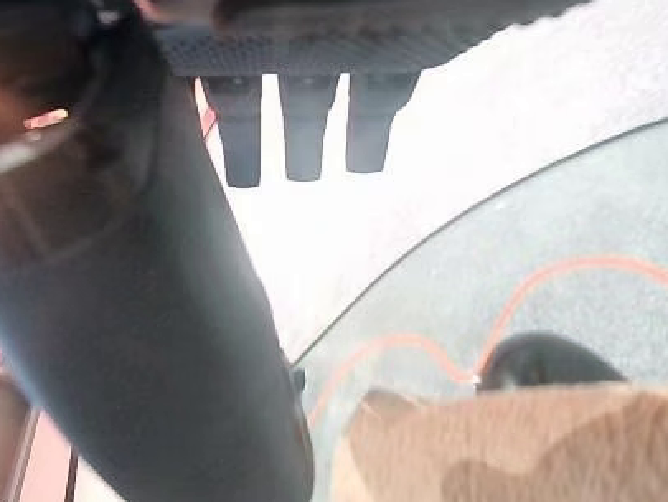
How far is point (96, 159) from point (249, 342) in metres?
0.046

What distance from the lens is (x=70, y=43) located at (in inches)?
2.18

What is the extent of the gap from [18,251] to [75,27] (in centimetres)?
2.9

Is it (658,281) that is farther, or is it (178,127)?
(658,281)

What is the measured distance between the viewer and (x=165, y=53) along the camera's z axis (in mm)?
66

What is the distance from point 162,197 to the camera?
6.6 centimetres

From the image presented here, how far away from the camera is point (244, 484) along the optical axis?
0.105 metres

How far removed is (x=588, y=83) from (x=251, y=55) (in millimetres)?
832

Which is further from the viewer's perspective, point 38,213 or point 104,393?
point 104,393

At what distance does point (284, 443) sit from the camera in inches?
4.32

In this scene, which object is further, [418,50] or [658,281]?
[658,281]

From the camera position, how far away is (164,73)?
63mm

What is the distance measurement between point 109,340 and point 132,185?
0.026 meters

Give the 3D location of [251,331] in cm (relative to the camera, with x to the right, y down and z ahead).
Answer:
(-1.5, 1.5, 9.2)

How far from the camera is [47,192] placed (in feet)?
0.185

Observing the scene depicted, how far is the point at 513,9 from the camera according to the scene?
0.065 m

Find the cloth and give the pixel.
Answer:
(559, 494)

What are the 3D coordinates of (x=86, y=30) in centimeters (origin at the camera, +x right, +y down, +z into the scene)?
(-3.0, -2.7, 5.6)
